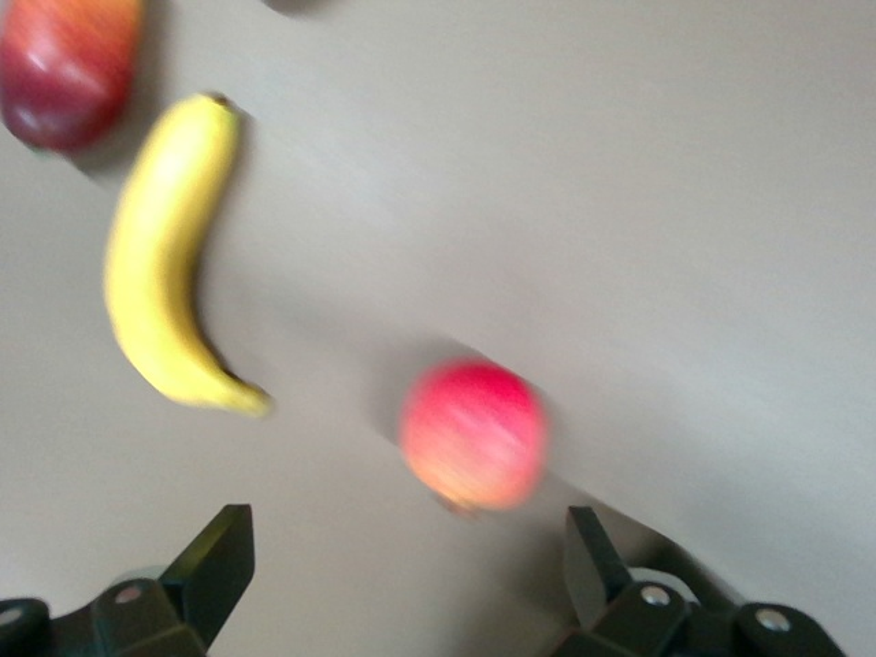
Estimate the straight-line distance from the gripper tips to the pomegranate @ 472,441. (Unit: m) The pomegranate @ 472,441 sits 0.102m from the gripper's fingertips.
Needed: the hand-frame displacement taking the fingertips to the banana @ 171,192. (Unit: m) In gripper coordinates, the offset from the fingertips to the banana @ 171,192 is 0.145m to the left, 0.131m up and 0.150m forward.
For the fingers to point straight at the apple @ 69,51, how much horizontal and vertical travel is needed? (Unit: m) To face the apple @ 69,51 head-on, the hand should translate 0.191m to the left and 0.203m up.
Along the gripper's pointing direction, how far is the fingertip plane from the apple @ 69,51? (Unit: m) Along the gripper's pointing direction, the apple @ 69,51 lies ahead of the fingertips by 0.137m.
